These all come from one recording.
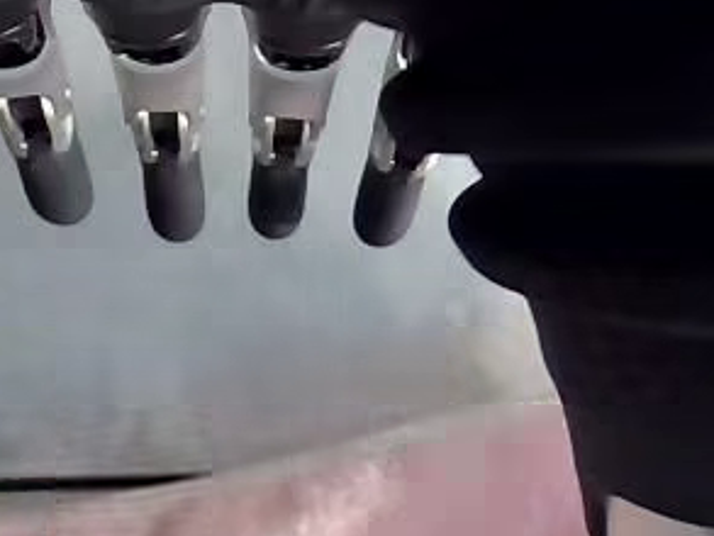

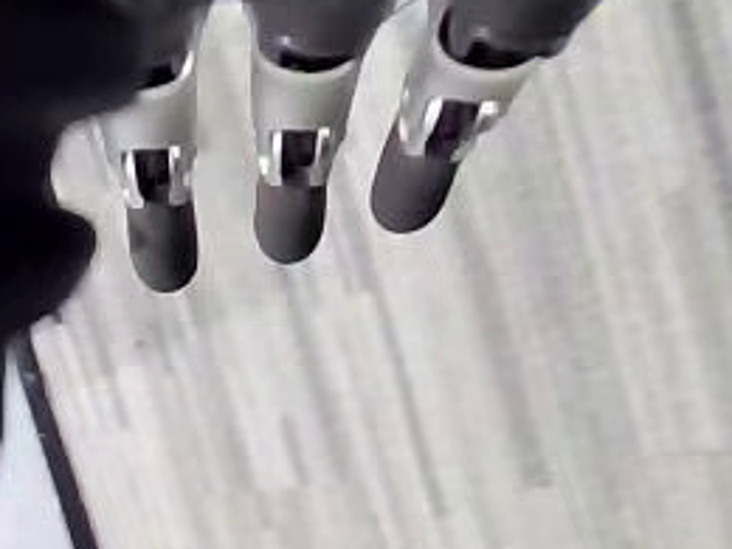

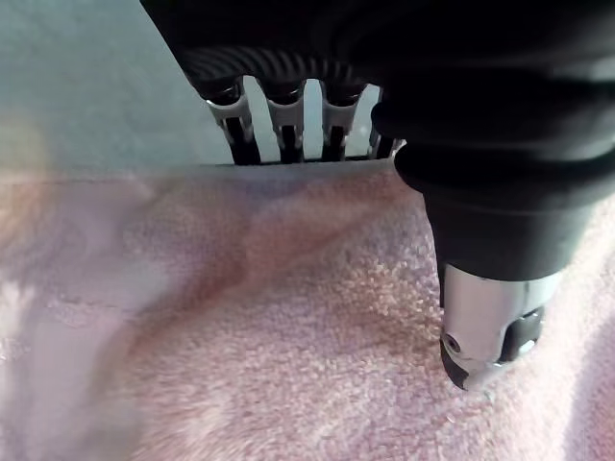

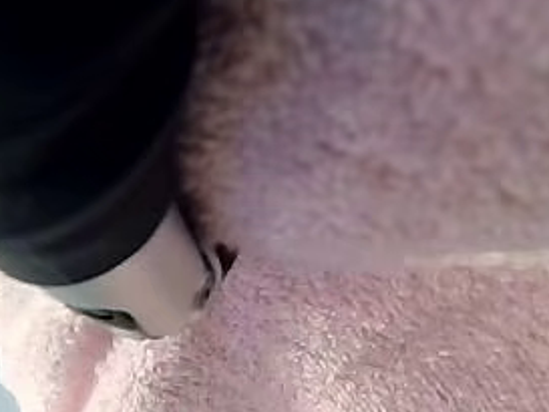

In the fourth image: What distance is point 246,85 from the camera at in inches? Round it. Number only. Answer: 4
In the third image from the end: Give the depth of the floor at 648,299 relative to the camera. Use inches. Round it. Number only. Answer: 26
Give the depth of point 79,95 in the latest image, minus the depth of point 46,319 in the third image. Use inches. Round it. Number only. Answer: -2
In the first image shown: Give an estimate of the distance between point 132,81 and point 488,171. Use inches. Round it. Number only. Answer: 3
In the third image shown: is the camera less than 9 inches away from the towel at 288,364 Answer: yes
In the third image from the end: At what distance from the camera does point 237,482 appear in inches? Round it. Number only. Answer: 38
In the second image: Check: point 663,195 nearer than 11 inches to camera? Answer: no
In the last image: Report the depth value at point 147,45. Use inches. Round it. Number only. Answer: 3
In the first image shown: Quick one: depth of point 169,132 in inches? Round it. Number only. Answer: 6
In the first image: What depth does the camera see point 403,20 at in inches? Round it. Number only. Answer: 3
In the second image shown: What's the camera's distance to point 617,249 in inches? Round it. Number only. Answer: 26
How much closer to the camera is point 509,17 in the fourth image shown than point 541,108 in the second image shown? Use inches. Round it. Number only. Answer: 23
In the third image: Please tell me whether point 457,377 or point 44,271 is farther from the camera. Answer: point 44,271
